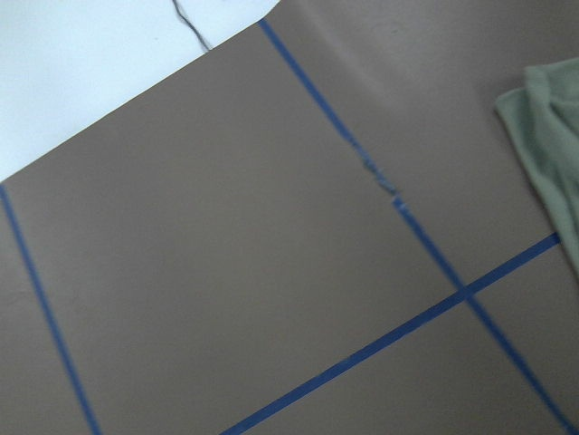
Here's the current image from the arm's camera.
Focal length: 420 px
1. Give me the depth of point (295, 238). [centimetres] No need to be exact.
Looks like 45 centimetres.
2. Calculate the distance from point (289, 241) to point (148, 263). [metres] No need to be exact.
The distance is about 0.16 metres.
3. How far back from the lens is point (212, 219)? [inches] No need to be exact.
It's roughly 19 inches from the lens.
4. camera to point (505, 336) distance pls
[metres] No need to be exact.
Close to 0.39 metres.
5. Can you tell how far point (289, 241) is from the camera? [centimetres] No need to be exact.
Maybe 45 centimetres.
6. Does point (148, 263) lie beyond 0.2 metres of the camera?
yep
